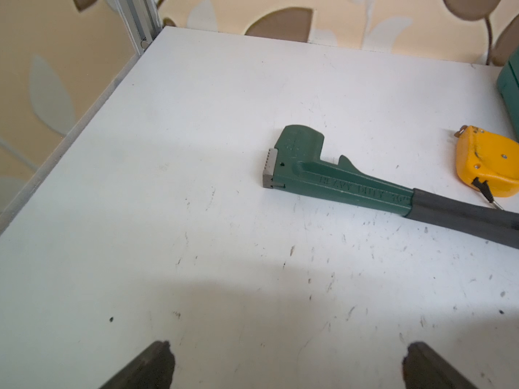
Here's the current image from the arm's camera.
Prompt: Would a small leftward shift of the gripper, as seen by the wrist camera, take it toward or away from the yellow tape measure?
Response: away from

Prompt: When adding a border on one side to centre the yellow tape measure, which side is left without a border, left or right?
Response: left

